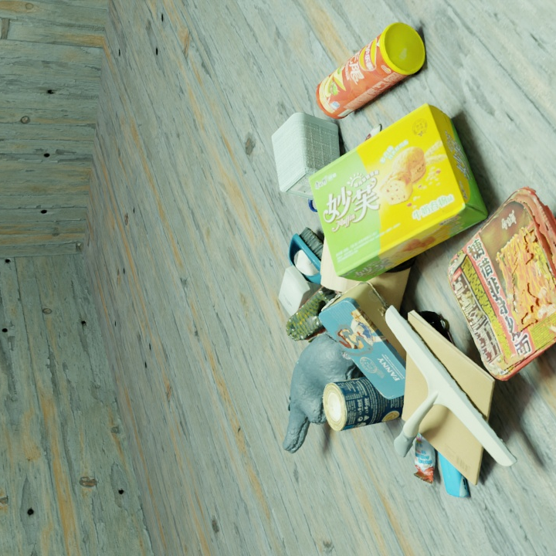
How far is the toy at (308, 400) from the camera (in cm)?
121.5
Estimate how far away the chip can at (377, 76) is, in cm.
105.5
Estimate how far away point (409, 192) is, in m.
0.906
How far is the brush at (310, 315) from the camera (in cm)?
122.7
